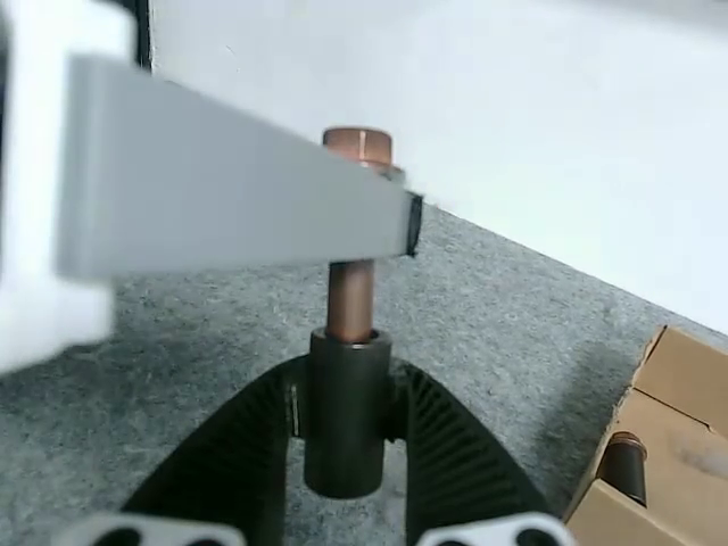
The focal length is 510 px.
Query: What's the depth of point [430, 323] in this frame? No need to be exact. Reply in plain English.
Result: From where the picture was taken, point [430, 323] is about 36 cm away.
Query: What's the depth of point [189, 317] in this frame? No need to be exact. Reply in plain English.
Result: From where the picture was taken, point [189, 317] is about 31 cm away.
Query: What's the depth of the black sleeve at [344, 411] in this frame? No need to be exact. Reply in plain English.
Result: From where the picture was taken, the black sleeve at [344, 411] is about 12 cm away.
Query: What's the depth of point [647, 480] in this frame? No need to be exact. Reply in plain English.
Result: From where the picture was taken, point [647, 480] is about 27 cm away.
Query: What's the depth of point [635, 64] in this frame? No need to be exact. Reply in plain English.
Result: From where the picture was taken, point [635, 64] is about 39 cm away.
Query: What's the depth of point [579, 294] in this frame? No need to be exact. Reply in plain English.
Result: From where the picture was taken, point [579, 294] is about 43 cm away.
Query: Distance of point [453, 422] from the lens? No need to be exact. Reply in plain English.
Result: The camera is separated from point [453, 422] by 10 cm.
